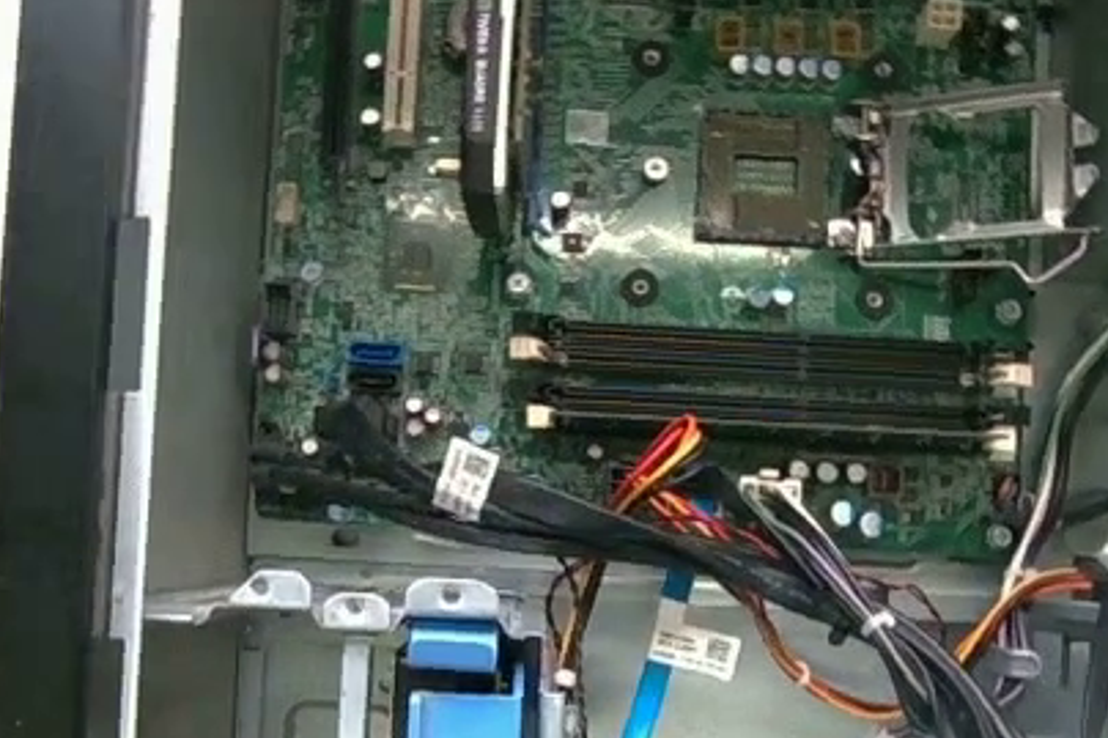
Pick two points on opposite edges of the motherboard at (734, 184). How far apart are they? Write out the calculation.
Real size ≈ 24.3 cm
Opposite edges: (277, 150), (1059, 209)
Size in the image = √((1059 - 277)² + (209 - 150)²) = 784 px
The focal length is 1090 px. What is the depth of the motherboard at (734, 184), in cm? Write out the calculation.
Depth = focal length · real size / size in the image = 1090 · 24.3 / 784 = 33.8 cm
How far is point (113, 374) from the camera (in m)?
0.195
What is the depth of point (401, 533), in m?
0.358
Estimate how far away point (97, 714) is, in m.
0.194
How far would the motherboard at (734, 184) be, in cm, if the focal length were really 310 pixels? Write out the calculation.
Depth = focal length · real size / size in the image = 310 · 24.3 / 784 = 9.6 cm
